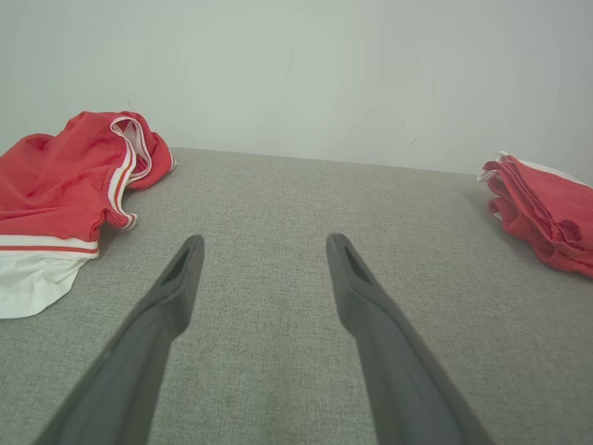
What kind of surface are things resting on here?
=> They are on a flat grey surface with a fabric-like texture, in front of a plain pale wall.
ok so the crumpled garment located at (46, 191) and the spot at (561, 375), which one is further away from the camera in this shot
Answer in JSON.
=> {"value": "crumpled garment located at (46, 191)"}
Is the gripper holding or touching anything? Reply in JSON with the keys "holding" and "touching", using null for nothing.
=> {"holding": null, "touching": null}
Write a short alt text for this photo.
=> Two open gripper fingers reach over a grey surface with red and white fabric lying on the left and right.
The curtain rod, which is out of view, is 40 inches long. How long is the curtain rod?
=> 40 inches
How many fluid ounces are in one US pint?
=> 16 fluid ounces
